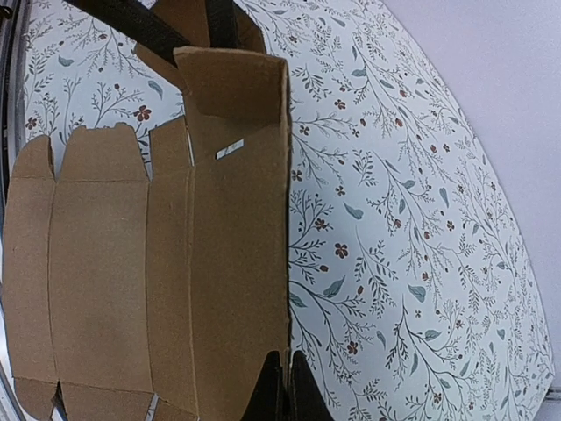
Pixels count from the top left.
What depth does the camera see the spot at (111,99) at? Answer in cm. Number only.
27.2
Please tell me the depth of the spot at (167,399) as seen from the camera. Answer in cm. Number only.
19.5
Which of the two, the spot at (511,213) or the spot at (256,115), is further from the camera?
spot at (511,213)
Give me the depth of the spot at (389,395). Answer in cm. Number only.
27.8
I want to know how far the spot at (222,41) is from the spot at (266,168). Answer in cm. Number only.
6.2
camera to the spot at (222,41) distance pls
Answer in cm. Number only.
9.8
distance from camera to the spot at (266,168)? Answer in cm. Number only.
14.0
